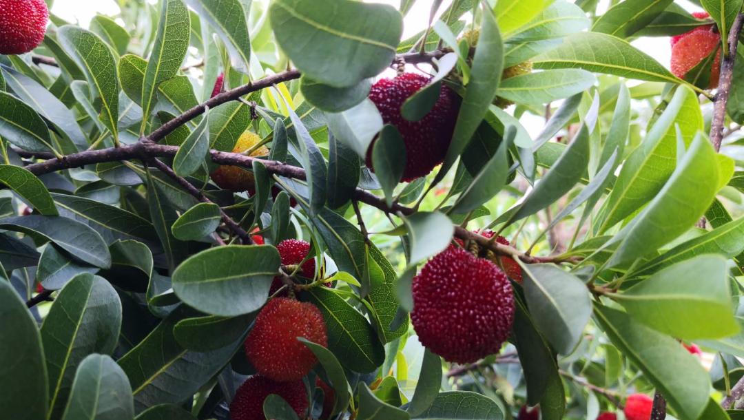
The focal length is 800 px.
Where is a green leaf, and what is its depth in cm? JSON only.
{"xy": [603, 58], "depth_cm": 26.6}
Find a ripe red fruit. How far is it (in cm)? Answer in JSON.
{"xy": [461, 306], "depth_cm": 19.2}
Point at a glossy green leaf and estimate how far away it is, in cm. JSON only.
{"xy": [78, 332], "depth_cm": 20.2}
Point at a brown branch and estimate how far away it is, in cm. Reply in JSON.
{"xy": [202, 199], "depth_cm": 24.9}
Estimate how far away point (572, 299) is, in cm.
18.4
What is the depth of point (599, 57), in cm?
26.5
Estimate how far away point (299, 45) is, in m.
0.176
